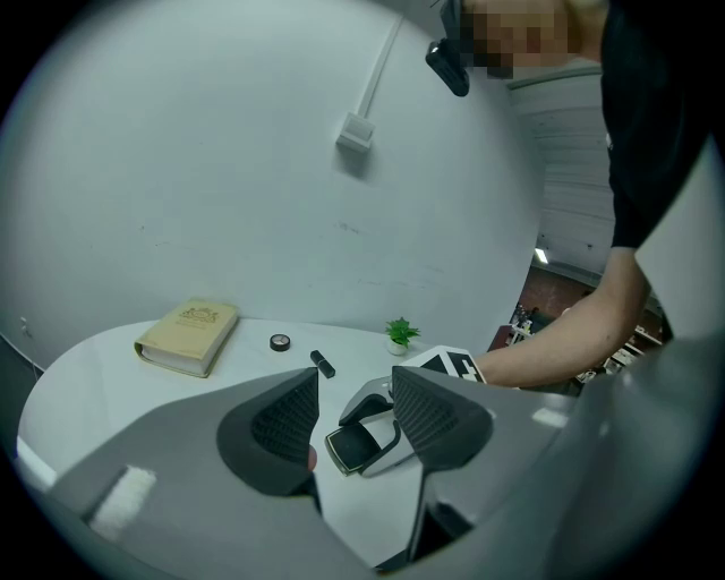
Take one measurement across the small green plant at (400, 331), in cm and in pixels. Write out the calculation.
True size ≈ 8.3 cm
Opposite edges: (387, 322), (410, 338)
Size in the image = √((410 - 387)² + (338 - 322)²) = 28 px
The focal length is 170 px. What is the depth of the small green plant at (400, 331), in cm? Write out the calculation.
Distance = focal length × true size / size in the image = 170 × 8.3 / 28 = 50.4 cm
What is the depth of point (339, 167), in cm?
40.9
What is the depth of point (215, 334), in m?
0.285
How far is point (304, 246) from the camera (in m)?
0.450
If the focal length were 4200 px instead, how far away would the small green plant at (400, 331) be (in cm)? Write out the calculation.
Distance = focal length × true size / size in the image = 4200 × 8.3 / 28 = 1245.0 cm
